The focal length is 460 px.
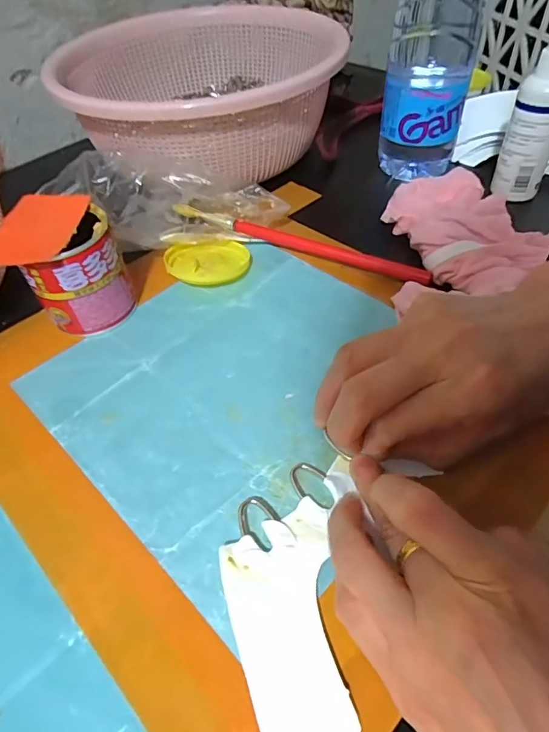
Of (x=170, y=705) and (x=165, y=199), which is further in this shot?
(x=165, y=199)

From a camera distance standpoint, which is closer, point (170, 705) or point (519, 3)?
point (170, 705)

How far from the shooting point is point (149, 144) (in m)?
0.387

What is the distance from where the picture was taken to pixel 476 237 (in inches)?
13.36

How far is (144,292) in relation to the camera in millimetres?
363

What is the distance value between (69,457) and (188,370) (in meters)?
0.088

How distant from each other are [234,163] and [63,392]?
0.246 m

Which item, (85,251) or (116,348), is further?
(116,348)

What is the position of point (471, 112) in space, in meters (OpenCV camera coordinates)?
(0.192, -0.246, 0.448)

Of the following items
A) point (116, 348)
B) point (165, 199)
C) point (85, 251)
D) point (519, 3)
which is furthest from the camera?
point (519, 3)

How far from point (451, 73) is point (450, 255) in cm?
19.5

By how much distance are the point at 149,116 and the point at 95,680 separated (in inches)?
14.15

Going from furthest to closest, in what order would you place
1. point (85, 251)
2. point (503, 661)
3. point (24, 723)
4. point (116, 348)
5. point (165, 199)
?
point (165, 199)
point (116, 348)
point (85, 251)
point (24, 723)
point (503, 661)

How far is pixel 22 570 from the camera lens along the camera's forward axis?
0.750ft

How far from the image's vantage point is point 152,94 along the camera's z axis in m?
0.549

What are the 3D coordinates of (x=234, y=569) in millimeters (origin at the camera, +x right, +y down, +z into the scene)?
(-18, 95, 215)

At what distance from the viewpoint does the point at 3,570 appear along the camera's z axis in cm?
22.9

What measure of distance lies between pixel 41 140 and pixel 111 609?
0.526 metres

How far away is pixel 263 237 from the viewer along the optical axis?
1.250 ft

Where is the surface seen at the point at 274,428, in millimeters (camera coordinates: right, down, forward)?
(0, 37, 273)

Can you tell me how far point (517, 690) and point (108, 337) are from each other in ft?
0.981

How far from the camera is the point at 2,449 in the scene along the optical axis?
10.88 inches

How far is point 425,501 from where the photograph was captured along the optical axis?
0.173 meters
